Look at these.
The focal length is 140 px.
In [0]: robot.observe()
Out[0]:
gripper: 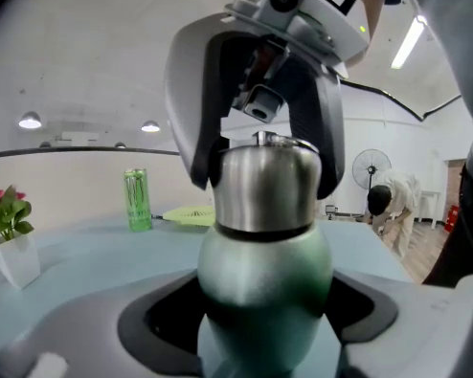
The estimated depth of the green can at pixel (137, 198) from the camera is 31.2cm.
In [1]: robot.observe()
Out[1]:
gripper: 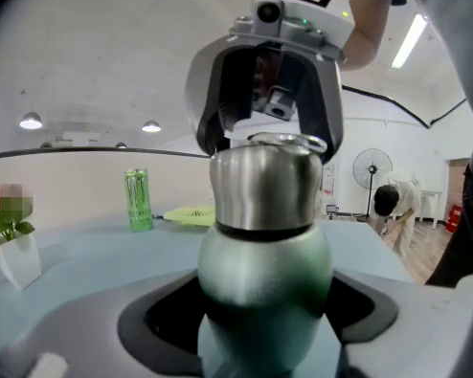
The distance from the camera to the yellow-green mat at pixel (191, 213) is 34.8cm.
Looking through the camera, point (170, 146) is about 512.5cm away.
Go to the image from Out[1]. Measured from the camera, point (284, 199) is 6.6cm away.
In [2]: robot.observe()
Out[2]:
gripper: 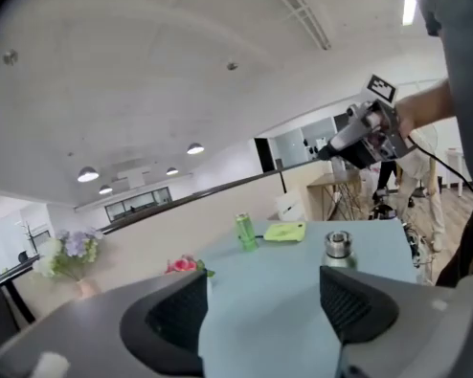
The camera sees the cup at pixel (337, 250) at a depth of 20.3cm.
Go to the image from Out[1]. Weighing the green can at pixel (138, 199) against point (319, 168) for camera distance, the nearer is point (319, 168).
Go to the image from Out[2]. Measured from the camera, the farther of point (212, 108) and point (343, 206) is point (212, 108).
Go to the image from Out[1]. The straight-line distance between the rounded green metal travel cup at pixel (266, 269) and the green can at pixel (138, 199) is 35.0cm.
